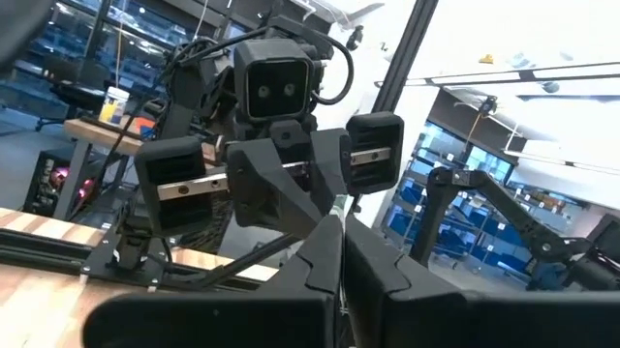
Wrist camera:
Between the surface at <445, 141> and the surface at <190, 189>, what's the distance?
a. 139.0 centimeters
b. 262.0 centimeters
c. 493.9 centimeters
c
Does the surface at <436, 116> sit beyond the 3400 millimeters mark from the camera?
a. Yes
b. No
a
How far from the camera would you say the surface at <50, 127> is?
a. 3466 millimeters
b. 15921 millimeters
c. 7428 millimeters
a
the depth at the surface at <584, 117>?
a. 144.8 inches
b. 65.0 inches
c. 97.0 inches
a
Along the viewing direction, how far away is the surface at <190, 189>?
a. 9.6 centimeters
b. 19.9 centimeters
b
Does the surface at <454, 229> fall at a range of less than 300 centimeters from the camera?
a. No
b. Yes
a
